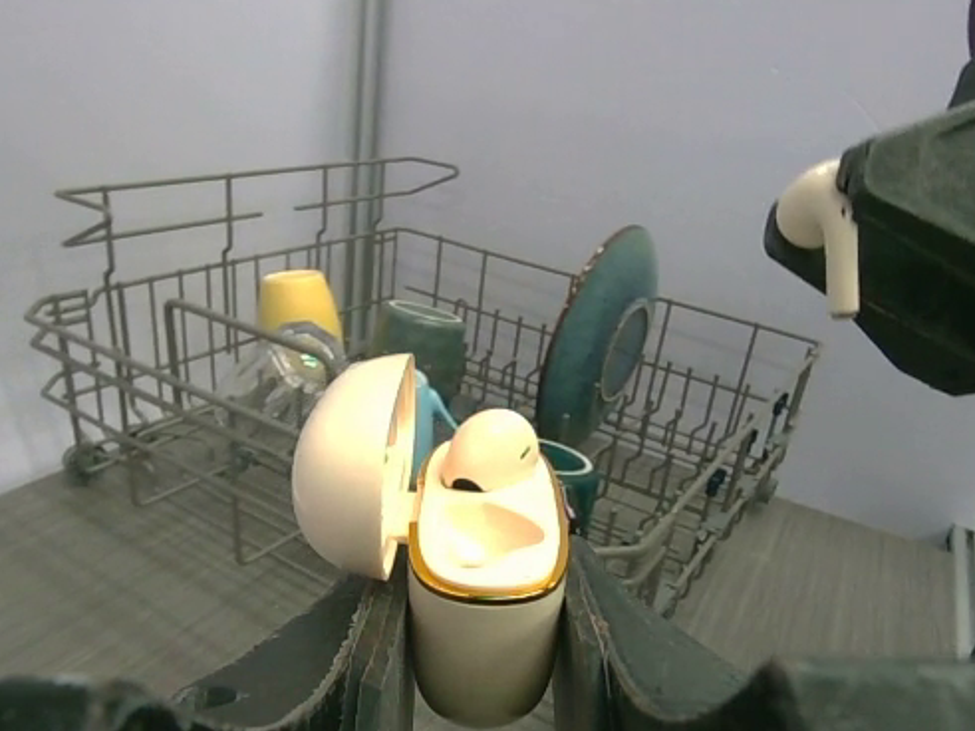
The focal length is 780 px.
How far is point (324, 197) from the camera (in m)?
0.793
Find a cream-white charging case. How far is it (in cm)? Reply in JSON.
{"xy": [489, 553], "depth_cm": 10.7}
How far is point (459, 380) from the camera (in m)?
0.751
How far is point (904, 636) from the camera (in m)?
0.593
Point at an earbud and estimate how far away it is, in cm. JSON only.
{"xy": [811, 215], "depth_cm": 15.3}
